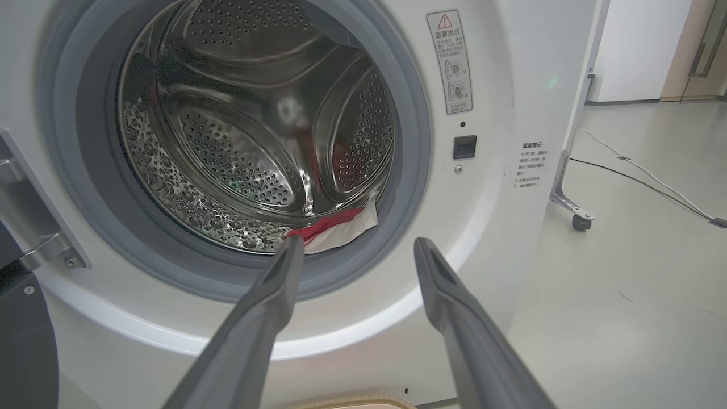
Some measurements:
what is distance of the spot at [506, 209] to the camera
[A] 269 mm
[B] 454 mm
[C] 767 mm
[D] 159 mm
A
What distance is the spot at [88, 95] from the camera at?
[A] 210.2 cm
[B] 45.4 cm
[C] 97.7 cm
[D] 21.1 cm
D
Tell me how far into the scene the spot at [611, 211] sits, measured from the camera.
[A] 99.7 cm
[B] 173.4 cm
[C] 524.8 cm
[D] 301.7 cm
A
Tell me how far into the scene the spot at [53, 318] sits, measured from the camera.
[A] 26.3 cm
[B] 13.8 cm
A
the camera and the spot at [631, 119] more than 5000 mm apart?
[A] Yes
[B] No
B
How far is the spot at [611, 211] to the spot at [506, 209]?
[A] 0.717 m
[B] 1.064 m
B
